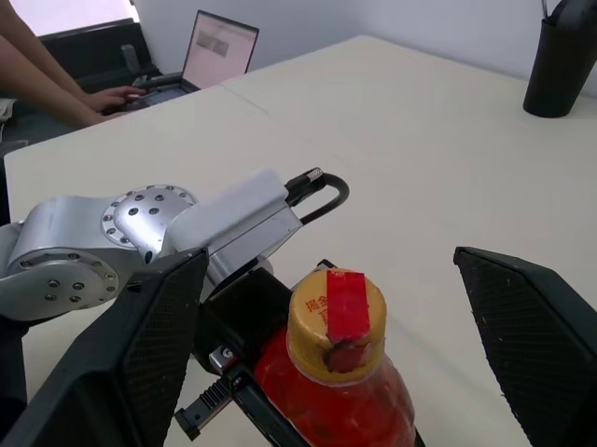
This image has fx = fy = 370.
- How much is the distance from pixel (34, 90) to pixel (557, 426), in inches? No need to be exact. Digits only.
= 42
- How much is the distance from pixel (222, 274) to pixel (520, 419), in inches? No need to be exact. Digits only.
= 4
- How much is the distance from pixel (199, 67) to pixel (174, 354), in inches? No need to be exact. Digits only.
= 48
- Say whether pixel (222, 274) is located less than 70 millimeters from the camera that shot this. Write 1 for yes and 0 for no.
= 0
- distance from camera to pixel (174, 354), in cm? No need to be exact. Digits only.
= 8
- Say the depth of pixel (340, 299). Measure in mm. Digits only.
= 104
